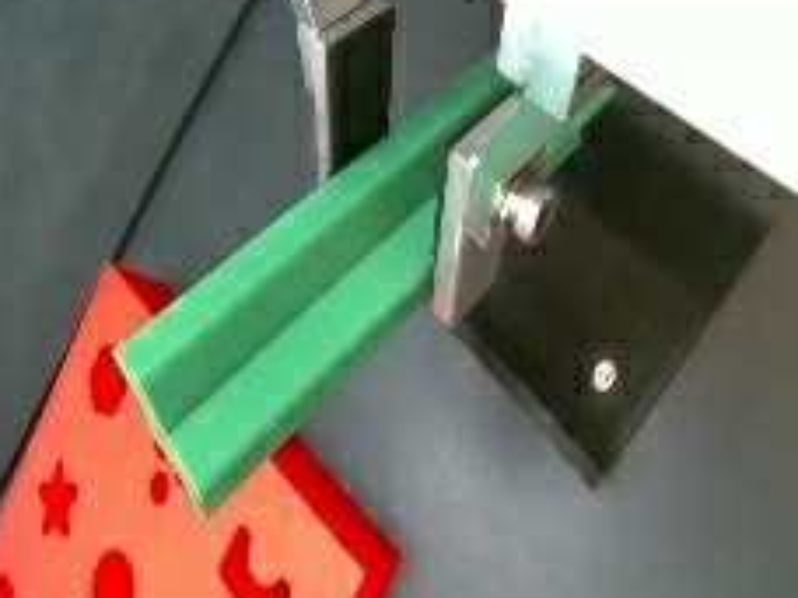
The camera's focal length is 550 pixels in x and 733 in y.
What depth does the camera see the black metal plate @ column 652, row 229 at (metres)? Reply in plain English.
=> About 0.253 metres from the camera.
